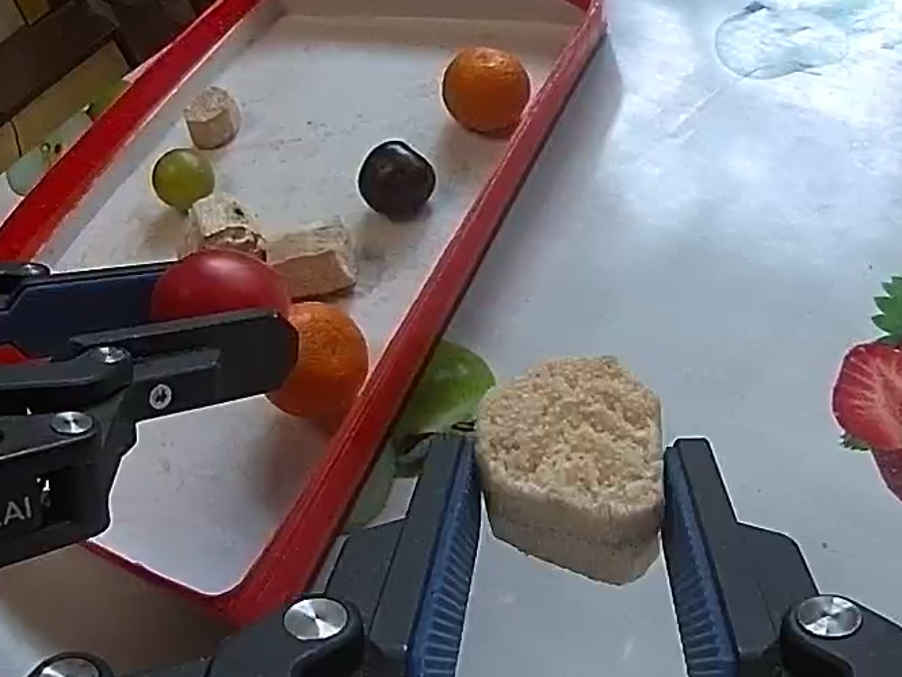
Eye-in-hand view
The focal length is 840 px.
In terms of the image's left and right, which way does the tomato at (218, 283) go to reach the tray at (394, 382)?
Right
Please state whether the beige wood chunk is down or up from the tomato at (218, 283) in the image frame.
Down
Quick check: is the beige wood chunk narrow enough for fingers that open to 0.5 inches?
No
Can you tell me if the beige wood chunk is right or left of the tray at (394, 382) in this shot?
Right
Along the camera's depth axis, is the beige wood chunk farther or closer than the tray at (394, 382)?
Closer
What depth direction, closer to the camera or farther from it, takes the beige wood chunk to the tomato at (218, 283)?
Farther
